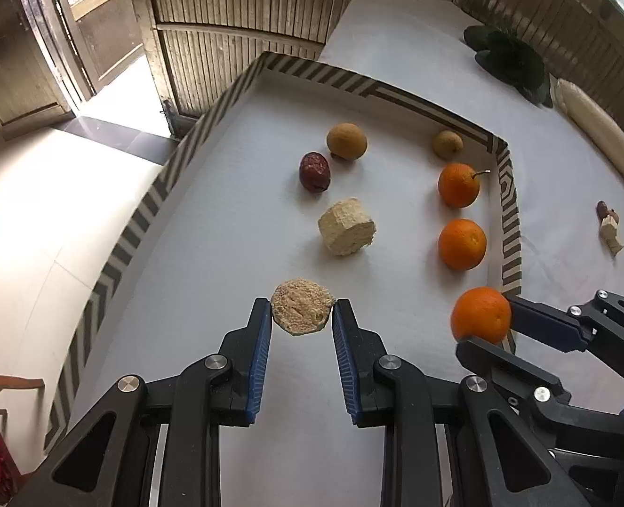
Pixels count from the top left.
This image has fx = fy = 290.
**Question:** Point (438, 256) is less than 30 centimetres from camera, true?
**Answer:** yes

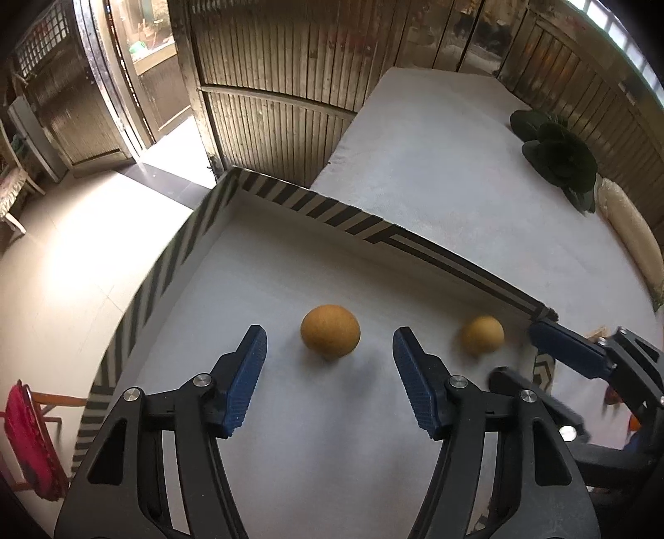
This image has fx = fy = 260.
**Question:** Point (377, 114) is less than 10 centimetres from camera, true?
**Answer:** no

